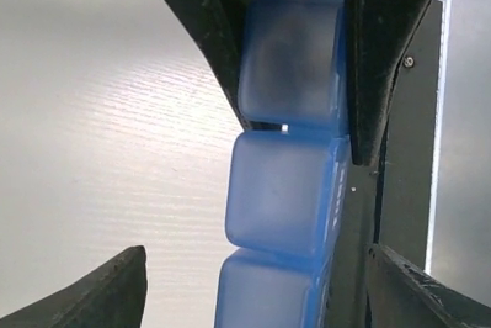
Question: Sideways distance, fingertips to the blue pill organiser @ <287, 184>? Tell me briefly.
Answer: About 0.3 in right.

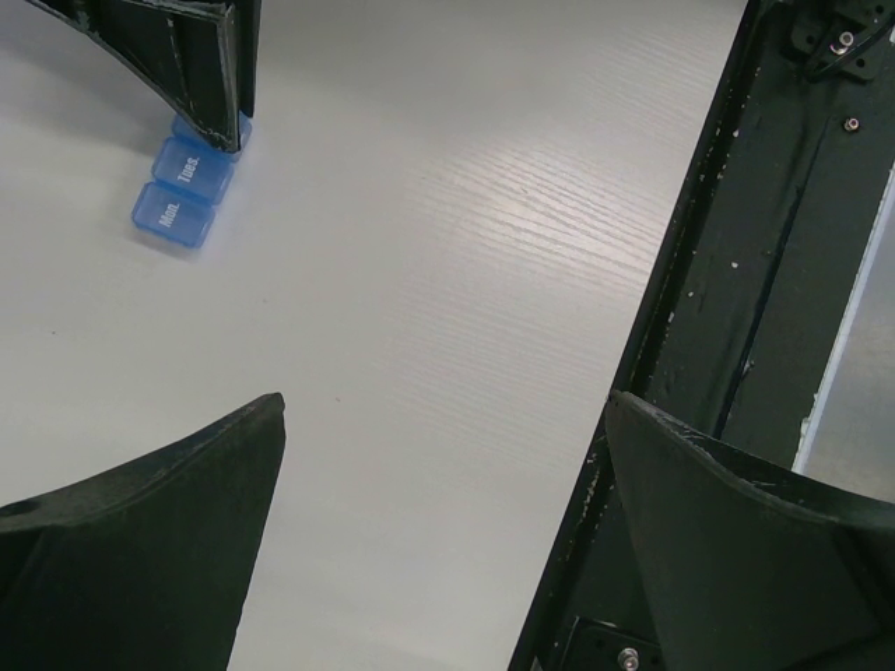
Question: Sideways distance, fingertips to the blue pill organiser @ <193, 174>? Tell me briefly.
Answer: About 5.8 in left.

